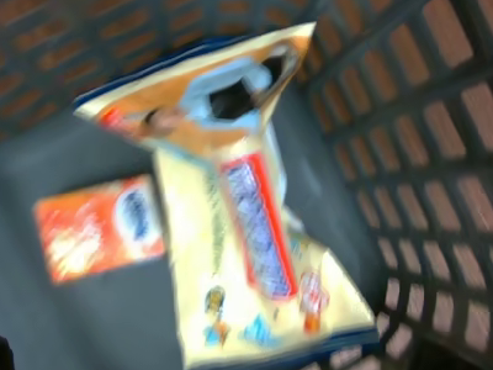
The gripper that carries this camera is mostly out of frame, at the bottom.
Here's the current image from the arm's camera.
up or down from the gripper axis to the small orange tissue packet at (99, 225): Down.
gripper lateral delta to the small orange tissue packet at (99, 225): Left by 66mm.
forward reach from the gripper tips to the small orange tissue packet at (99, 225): 159mm.
